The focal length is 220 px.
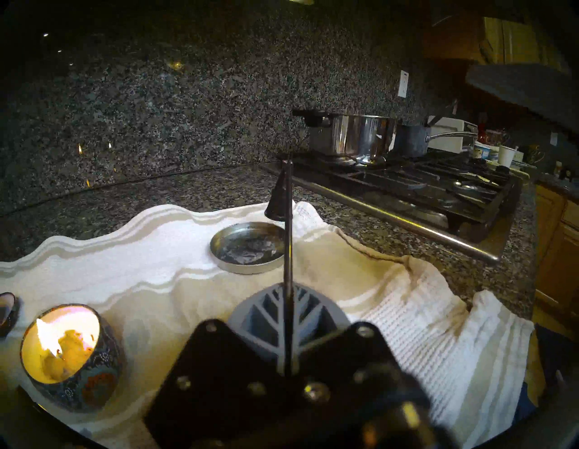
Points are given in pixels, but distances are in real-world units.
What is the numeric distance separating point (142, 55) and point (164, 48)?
0.160 ft

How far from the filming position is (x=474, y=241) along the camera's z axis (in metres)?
0.24

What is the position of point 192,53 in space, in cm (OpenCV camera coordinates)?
(-20.4, -36.3, 41.3)

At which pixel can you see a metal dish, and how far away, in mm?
(247, 266), 190 mm

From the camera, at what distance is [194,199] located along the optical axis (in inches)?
14.15

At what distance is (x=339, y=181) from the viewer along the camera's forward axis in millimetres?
407

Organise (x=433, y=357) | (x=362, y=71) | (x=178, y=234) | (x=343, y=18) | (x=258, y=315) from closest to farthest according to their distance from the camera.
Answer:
(x=258, y=315) < (x=433, y=357) < (x=178, y=234) < (x=343, y=18) < (x=362, y=71)

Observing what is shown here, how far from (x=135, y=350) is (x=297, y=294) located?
10.6cm

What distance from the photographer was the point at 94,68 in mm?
313

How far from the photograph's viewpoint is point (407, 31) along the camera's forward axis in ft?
2.50

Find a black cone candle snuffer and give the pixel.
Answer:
(278, 200)

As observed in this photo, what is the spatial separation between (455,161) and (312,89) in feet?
1.80

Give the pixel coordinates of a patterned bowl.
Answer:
[67,357]

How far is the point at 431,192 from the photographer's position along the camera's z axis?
0.35 m

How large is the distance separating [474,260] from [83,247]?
1.446ft

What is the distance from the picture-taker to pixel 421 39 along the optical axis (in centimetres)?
83.5

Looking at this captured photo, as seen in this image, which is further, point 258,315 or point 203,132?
point 203,132

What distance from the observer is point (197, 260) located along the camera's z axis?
20.3cm

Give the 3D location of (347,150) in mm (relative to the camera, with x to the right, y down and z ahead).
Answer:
(124, -152, 451)

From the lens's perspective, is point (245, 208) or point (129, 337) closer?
point (129, 337)
